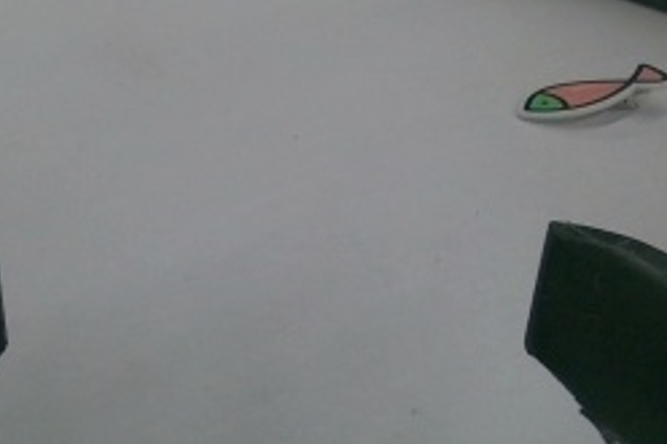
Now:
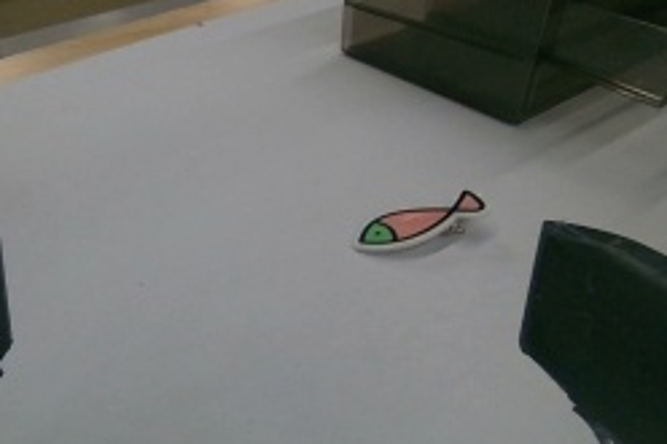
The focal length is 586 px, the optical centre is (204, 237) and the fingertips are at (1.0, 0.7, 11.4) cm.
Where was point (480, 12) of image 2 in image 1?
out of view
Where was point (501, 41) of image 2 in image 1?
out of view
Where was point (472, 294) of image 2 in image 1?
[651, 166]
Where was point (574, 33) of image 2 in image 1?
out of view
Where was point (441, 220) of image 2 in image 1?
[617, 91]
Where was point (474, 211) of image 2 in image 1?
[656, 82]
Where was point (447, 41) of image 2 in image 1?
out of view
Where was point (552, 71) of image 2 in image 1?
out of view
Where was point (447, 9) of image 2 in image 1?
out of view
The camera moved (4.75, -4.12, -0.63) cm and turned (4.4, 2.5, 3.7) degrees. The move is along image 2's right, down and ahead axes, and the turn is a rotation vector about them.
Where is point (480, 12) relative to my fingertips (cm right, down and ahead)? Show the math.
Same point in image 1: out of view, so can't triangulate
Estimated depth ~ 29.7 cm
Right of the camera = (x - centre x) * depth / focal length = (480 - 204) * 29.7 / 586 = 14.0 cm
Down from the camera = (y - centre y) * depth / focal length = (12 - 237) * 29.7 / 586 = -11.4 cm
From the fingertips = (right, down, depth) - fingertips = (14.0, -11.4, 29.7) - (1.0, 0.7, 11.4) = (13.0, -12.1, 18.3) cm
Between the fingers? no
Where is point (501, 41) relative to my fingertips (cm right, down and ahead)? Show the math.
Same point in image 1: out of view, so can't triangulate
Estimated depth ~ 29.3 cm
Right of the camera ~ 15.0 cm
Down from the camera ~ -9.9 cm
From the fingertips = (right, down, depth) - fingertips = (15.0, -9.9, 29.3) - (1.0, 0.7, 11.4) = (14.0, -10.6, 17.9) cm
Between the fingers? no
